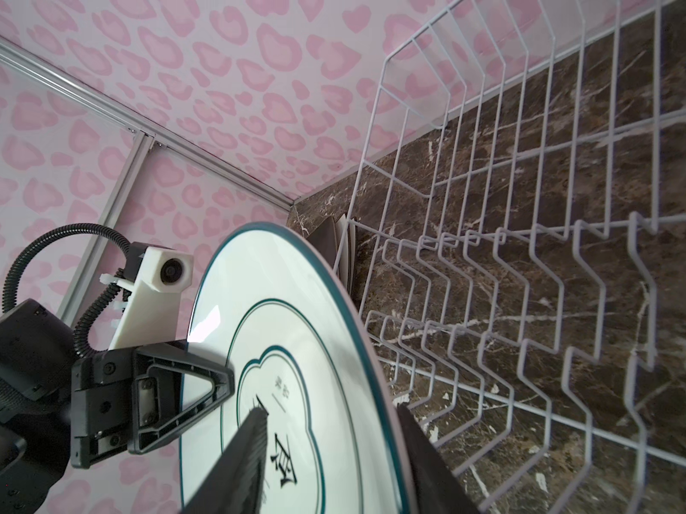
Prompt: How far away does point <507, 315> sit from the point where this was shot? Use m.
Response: I'd say 0.297 m.

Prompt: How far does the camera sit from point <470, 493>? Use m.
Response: Around 0.271 m.

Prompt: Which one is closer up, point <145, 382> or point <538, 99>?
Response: Should be point <145, 382>.

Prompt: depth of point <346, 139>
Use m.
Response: Point <346, 139> sits about 0.593 m away.

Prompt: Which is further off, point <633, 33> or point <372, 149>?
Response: It's point <372, 149>.

